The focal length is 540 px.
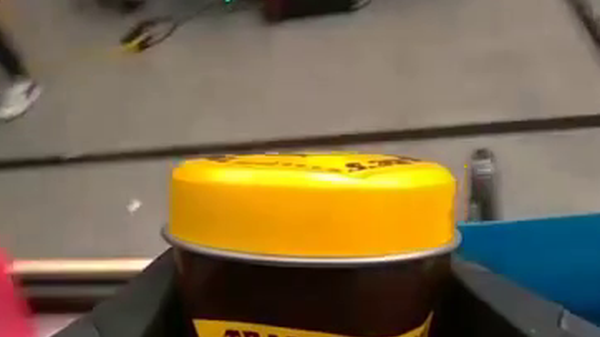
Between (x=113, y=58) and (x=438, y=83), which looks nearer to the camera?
(x=438, y=83)

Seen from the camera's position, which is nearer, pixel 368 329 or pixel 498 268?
pixel 368 329

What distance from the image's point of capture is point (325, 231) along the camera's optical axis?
7.4 cm

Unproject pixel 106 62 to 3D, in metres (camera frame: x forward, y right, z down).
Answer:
(2.705, -0.992, -0.543)

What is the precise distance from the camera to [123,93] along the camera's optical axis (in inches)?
94.54

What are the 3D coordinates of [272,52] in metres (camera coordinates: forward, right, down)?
(2.469, -0.129, -0.529)

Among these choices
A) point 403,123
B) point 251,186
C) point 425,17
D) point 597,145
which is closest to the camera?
point 251,186

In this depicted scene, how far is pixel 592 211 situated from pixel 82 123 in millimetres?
1911

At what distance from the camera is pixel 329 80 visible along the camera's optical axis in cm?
218.2

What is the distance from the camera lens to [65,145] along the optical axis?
7.036 ft

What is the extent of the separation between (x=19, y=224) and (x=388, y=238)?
6.532 feet

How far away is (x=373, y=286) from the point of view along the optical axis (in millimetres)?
76

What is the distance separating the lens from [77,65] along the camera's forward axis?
273.2cm

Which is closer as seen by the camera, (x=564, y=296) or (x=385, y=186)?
(x=385, y=186)

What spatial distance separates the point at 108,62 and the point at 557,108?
2.055 meters

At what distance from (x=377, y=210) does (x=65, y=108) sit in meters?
2.566

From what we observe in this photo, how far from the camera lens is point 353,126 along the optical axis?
1.908 m

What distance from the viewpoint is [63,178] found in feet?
6.453

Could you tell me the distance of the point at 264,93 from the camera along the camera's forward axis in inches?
86.22

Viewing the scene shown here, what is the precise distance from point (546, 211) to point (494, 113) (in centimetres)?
47.4

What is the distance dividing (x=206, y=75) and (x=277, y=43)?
376 mm

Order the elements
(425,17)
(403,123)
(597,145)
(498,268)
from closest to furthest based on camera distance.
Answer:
(498,268), (597,145), (403,123), (425,17)

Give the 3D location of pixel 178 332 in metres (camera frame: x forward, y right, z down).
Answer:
(0.082, -0.019, 0.025)
